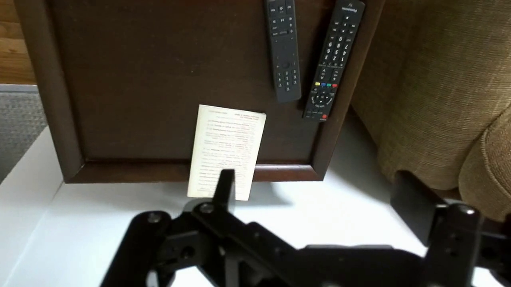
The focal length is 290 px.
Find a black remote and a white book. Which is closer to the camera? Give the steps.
Black remote: at (284, 52), depth ≈ 46.9 cm
White book: at (225, 148), depth ≈ 55.5 cm
Comparison: 46.9 < 55.5
Closer: black remote
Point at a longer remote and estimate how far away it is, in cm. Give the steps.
Position in the image: (335, 59)
Endpoints: (320, 55), (346, 63)
Size in the image = √((346 - 320)² + (63 - 55)²) = 27 px
Actual size ≈ 4.8 cm
Distance from the camera = focal length · actual size / size in the image = 290 · 4.8 / 27 = 51.6 cm
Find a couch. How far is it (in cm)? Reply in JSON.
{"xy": [431, 100], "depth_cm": 58.2}
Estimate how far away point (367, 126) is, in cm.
88.9
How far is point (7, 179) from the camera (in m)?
0.68
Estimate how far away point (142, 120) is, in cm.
52.0
